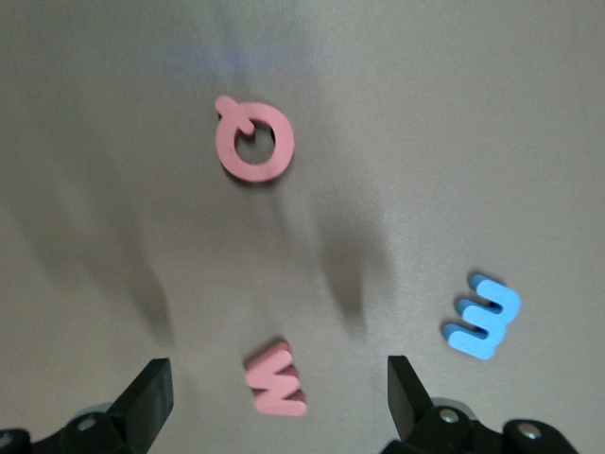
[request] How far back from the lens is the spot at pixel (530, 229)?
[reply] Approximately 6.8 in.
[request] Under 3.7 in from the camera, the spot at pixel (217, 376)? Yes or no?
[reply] No
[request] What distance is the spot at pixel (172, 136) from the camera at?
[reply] Estimated at 6.3 in.
